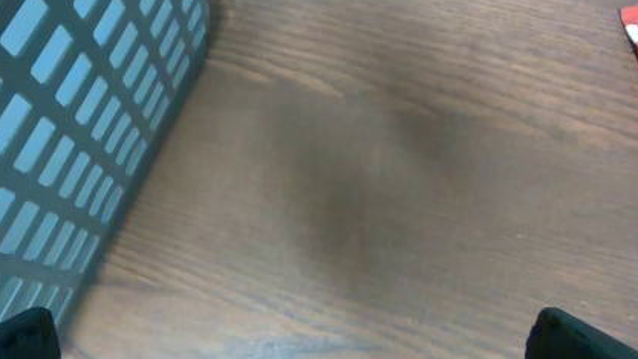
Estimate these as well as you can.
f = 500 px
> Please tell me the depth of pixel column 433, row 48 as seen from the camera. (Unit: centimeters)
about 42.0 centimeters
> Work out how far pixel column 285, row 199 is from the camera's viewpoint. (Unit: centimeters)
about 38.0 centimeters
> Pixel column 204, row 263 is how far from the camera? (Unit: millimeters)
about 365 millimeters
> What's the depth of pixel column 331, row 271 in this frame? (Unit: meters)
about 0.363 meters
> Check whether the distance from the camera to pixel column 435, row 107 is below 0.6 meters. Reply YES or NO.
YES
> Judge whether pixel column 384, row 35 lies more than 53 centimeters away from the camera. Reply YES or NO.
NO
